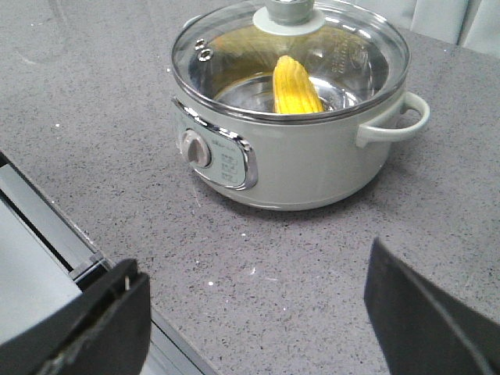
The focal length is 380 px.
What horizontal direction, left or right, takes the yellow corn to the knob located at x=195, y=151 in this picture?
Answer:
left
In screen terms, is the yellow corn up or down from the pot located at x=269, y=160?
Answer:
up
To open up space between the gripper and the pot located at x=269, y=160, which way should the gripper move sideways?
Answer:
left
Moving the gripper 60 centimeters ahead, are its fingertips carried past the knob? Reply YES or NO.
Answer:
YES
